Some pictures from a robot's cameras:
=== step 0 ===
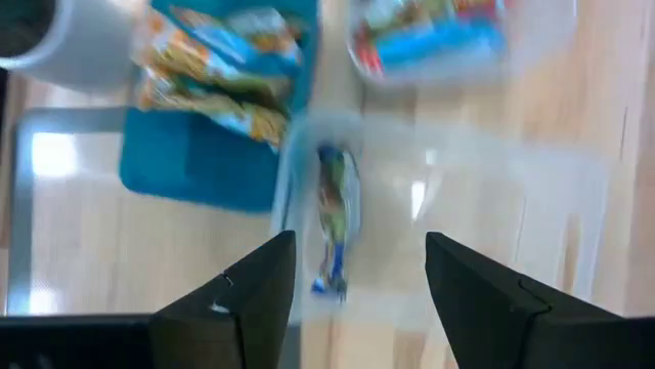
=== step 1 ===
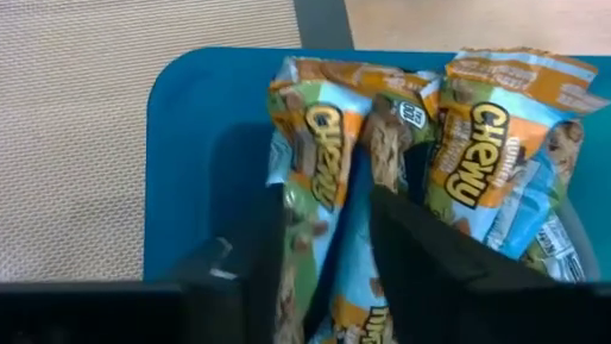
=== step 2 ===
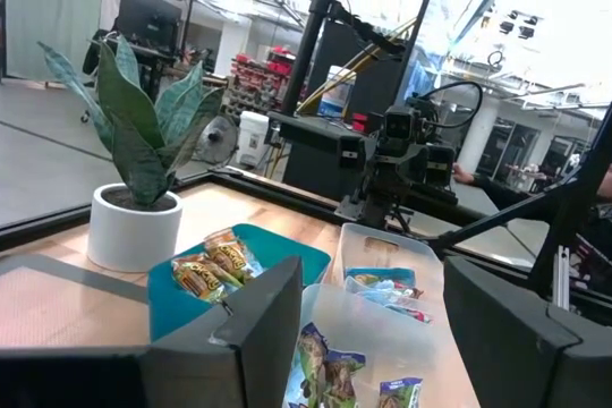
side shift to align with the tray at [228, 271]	13 centimeters to the left.
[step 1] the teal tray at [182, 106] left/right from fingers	4 centimeters to the left.
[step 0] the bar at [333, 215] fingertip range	16 centimeters.
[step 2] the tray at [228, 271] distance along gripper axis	25 centimeters.
